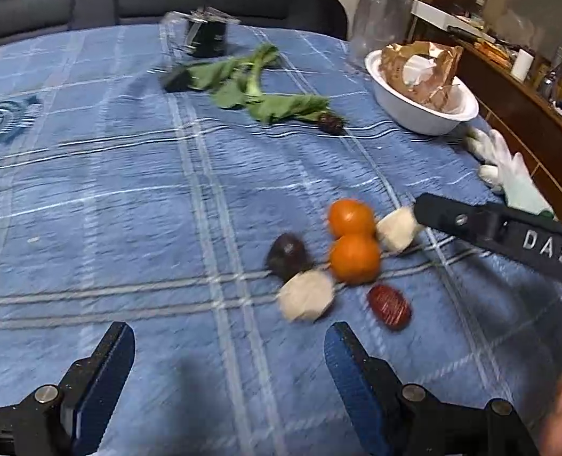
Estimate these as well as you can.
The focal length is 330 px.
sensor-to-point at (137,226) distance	0.19m
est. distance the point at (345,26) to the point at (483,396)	1.39m
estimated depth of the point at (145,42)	0.42m
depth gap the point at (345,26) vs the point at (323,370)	1.02m
